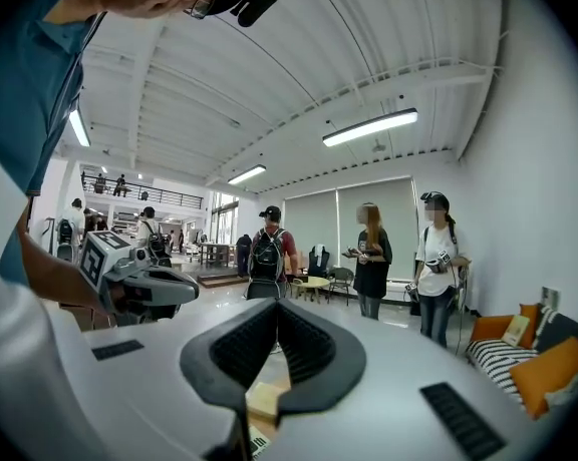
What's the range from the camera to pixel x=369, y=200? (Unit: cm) About 313.5 cm from the camera.
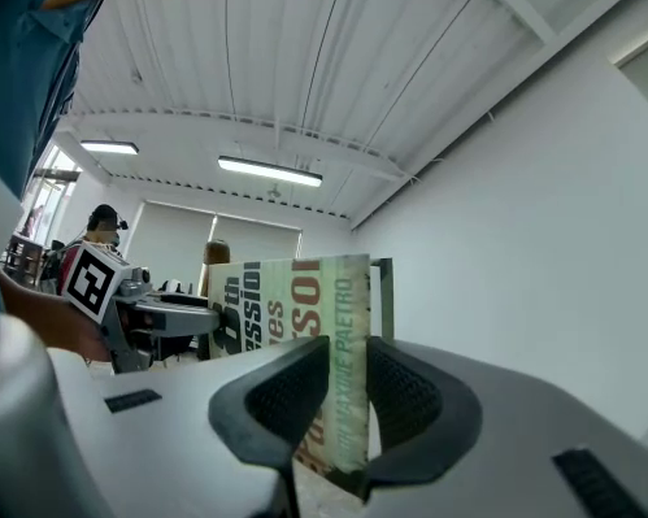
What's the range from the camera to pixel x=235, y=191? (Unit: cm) About 333.7 cm from the camera.
